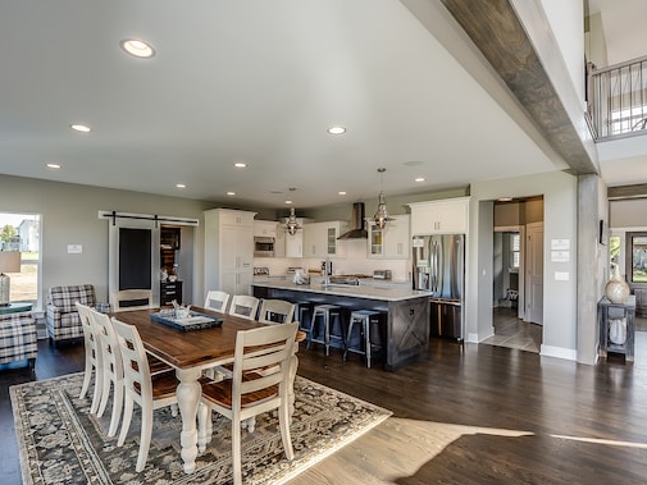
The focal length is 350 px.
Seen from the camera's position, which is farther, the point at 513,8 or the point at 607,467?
the point at 607,467

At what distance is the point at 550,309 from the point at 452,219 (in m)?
1.94

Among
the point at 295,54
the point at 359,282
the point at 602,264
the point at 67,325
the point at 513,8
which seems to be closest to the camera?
the point at 513,8

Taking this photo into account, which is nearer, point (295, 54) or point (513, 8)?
point (513, 8)

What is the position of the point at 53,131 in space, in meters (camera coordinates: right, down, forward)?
(-2.57, -1.06, 3.24)

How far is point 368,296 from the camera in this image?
452 centimetres

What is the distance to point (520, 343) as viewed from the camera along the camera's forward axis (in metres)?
5.81

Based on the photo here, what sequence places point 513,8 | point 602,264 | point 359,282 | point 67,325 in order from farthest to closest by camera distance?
point 359,282, point 602,264, point 67,325, point 513,8

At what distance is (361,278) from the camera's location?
7.83m

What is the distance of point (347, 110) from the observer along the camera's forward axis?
288 cm

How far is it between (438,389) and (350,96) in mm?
2997

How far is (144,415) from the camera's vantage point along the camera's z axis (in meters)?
2.19

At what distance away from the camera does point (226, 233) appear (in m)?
7.29

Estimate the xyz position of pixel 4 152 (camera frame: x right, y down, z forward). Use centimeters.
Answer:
(-375, -105, 398)

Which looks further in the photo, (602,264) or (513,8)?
(602,264)

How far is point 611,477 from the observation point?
7.59 ft

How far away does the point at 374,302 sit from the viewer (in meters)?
4.69

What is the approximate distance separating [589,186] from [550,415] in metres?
3.15

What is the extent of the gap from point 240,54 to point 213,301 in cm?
351

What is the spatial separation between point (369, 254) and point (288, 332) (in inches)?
221

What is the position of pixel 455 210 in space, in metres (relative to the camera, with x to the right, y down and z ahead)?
(2.21, -0.53, 6.11)

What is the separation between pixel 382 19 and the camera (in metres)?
1.76

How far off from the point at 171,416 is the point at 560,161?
16.9ft
